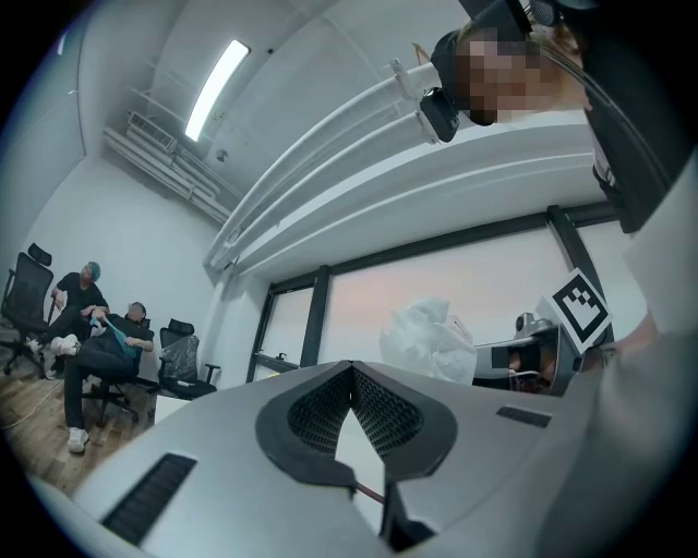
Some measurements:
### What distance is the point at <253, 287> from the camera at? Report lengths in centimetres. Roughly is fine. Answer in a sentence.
The camera is separated from the point at <253, 287> by 180 cm.

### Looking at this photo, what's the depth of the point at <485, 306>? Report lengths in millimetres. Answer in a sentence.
From the viewpoint of this photo, the point at <485, 306> is 688 mm away.

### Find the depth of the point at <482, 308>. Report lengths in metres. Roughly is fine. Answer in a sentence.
The depth of the point at <482, 308> is 0.69 m.

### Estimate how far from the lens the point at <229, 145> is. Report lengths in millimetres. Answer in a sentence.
The point at <229, 145> lies at roughly 1642 mm from the camera.

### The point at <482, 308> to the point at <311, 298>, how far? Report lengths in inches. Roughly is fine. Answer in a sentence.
The vector from the point at <482, 308> to the point at <311, 298> has a length of 51 in.

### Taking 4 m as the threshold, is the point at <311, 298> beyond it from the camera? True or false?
False.

